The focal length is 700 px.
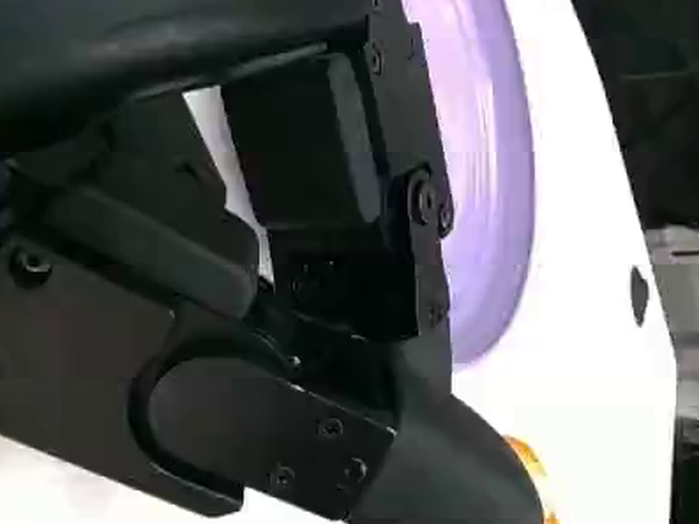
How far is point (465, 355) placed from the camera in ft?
0.942

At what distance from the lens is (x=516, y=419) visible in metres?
0.368

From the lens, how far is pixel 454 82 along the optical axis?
12.09 inches

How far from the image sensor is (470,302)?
0.991ft

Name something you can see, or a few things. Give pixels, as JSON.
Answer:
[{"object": "plate", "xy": [488, 138]}]

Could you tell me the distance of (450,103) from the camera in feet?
0.999

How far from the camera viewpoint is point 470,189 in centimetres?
31.4

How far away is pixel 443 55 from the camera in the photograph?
30.1 centimetres
